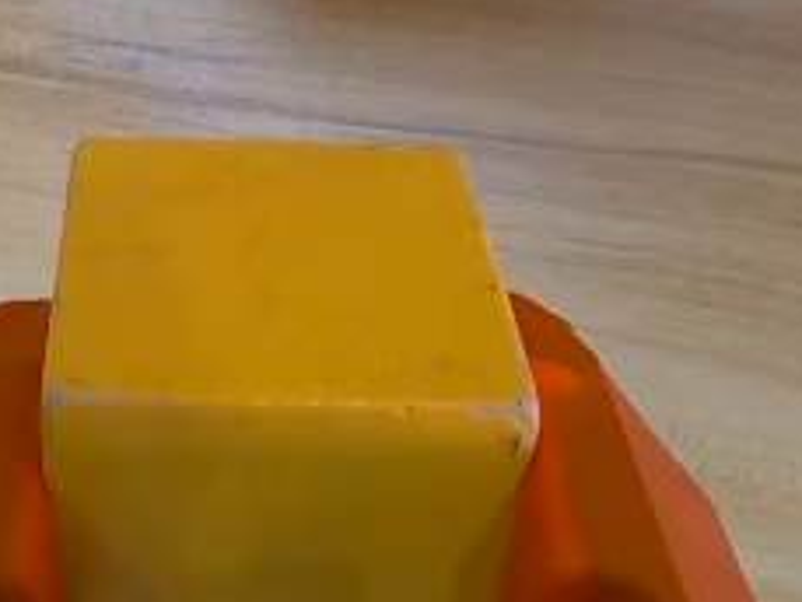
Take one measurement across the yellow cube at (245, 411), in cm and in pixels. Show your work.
True span ≈ 4.1 cm
Endpoints: (43, 408), (536, 417)
Span in pixels = √((536 − 43)² + (417 − 408)²) = 493 px
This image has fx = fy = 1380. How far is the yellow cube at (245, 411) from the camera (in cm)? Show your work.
Distance from the camera = focal length × true span / span in pixels = 1380 × 4.1 / 493 = 11.5 cm
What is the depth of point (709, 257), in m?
0.22
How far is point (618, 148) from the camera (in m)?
0.22
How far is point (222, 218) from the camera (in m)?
0.13
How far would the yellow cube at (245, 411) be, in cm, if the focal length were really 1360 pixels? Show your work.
Distance from the camera = focal length × true span / span in pixels = 1360 × 4.1 / 493 = 11.3 cm
